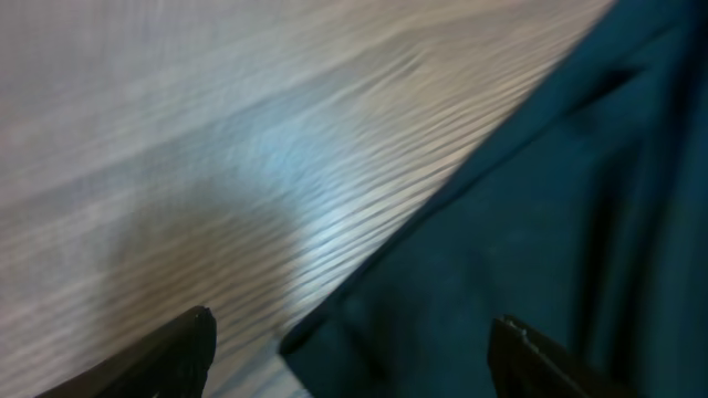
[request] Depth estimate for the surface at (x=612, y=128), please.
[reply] Around 21.0cm.
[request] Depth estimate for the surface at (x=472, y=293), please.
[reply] Around 17.9cm.
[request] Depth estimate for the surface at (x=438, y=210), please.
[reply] Around 17.8cm.
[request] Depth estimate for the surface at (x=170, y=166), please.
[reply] Around 14.8cm.
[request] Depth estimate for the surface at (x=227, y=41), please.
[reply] Around 15.8cm.
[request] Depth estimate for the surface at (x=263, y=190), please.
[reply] Around 15.7cm.
